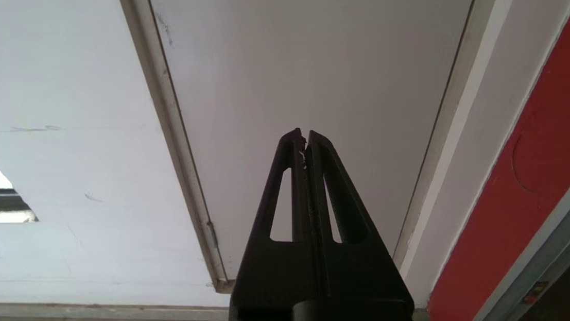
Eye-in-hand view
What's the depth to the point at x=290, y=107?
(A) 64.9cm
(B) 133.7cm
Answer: (A)
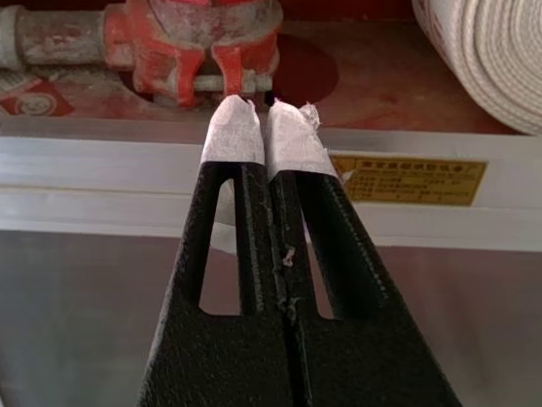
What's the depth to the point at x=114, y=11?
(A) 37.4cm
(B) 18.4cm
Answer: (A)
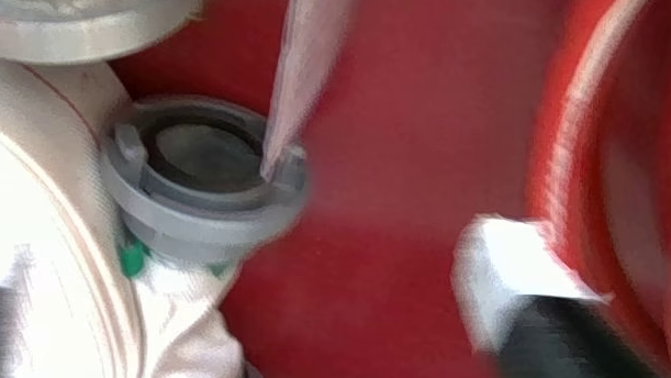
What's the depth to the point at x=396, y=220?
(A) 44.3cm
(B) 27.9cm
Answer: (A)
